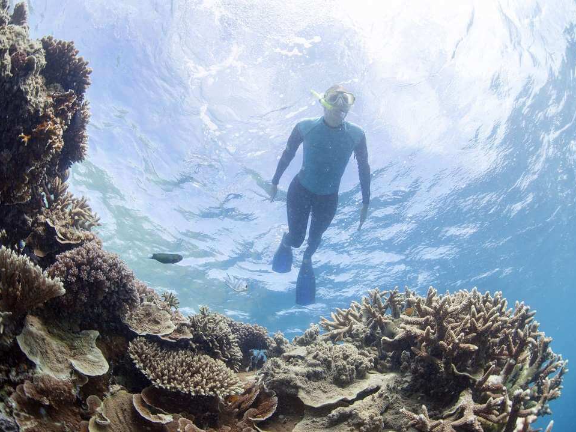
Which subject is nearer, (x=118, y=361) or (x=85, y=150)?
(x=118, y=361)

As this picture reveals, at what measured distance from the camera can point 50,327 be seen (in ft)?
10.5

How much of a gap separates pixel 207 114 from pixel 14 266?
1288 cm

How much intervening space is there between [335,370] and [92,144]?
1829 cm

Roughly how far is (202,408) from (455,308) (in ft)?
10.1

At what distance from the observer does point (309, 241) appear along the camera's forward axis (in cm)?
1157

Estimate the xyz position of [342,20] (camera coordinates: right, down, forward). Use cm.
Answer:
(193, -702, 1155)

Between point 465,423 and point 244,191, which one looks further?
point 244,191

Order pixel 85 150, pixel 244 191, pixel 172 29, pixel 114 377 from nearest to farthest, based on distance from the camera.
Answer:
1. pixel 114 377
2. pixel 85 150
3. pixel 172 29
4. pixel 244 191

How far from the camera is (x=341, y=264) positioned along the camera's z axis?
2387cm

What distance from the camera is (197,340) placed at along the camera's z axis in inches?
172

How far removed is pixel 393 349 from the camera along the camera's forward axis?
4196mm

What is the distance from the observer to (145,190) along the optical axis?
19392 millimetres

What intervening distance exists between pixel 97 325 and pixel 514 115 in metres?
19.7

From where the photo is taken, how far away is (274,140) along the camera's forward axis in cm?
1548

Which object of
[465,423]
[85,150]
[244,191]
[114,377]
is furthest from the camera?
[244,191]

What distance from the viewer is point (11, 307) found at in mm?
2818

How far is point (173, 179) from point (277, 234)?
7.32 meters

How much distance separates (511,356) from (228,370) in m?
3.21

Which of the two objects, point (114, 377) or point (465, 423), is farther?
point (114, 377)

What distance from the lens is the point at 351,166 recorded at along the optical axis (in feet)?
53.1

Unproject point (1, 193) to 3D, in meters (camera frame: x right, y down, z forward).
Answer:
(-3.46, -0.28, 3.83)

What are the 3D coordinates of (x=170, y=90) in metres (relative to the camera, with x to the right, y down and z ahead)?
(-5.12, -5.49, 13.97)
